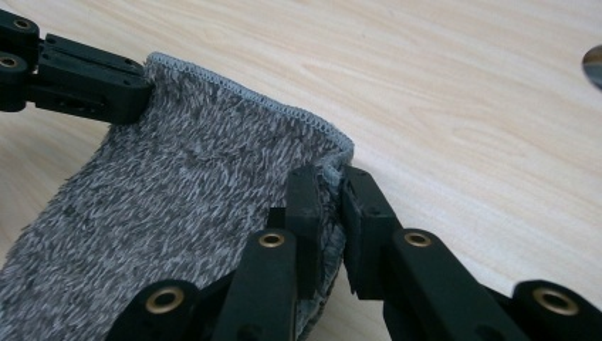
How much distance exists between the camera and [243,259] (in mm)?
62

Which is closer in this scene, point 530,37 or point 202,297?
point 202,297

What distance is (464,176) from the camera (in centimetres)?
15.8

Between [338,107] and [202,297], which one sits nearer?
[202,297]

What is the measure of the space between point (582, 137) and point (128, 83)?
22.8cm

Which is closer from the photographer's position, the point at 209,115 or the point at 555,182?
the point at 209,115

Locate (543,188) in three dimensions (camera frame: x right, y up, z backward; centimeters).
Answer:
(12.1, -0.9, -15.2)

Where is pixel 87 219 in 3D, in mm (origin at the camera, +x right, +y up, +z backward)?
(-92, -21, -132)

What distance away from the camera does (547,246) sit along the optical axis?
13.9cm

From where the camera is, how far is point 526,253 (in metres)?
0.14

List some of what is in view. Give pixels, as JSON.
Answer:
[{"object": "small dark round disc", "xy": [595, 67]}]

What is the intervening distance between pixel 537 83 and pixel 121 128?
0.23 meters

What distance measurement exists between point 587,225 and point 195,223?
174 mm

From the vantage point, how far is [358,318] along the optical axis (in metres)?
0.13

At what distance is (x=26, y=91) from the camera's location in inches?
4.53

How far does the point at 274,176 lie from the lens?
100mm

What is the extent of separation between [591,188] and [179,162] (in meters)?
0.19

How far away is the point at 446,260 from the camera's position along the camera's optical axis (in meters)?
0.06
